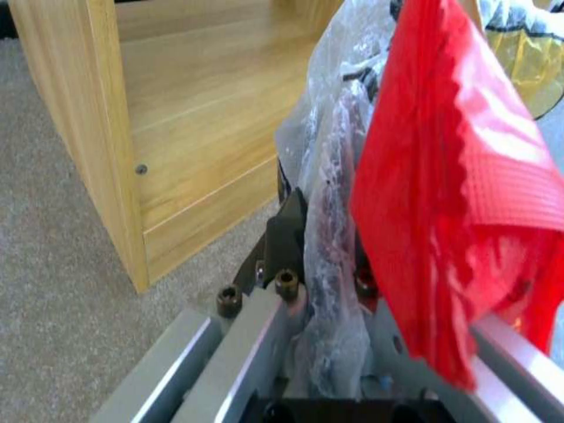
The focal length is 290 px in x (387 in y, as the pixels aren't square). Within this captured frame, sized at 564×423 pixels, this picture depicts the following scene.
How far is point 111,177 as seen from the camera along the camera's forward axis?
0.270m

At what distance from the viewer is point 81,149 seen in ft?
1.141

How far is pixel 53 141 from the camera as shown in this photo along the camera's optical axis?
0.462m

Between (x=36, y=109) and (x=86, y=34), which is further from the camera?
(x=36, y=109)

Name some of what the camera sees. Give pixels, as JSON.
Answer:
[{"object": "red wrapper", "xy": [458, 194]}]

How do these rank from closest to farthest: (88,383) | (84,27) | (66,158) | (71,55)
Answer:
(84,27), (71,55), (88,383), (66,158)

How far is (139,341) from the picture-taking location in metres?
0.347

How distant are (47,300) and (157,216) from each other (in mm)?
156

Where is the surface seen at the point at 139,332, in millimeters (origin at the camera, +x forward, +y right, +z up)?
(353, -175, -112)

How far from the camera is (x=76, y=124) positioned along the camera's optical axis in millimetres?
321

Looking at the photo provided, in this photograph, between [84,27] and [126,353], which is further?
[126,353]

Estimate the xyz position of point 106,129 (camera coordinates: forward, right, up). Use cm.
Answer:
(22.9, -14.1, 5.0)

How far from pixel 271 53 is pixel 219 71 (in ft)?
0.471

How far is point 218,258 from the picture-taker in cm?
43.1

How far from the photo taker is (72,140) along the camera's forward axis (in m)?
0.379

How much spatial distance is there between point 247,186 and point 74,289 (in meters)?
0.247

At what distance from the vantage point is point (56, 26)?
0.824 ft

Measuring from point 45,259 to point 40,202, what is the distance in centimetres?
7.8
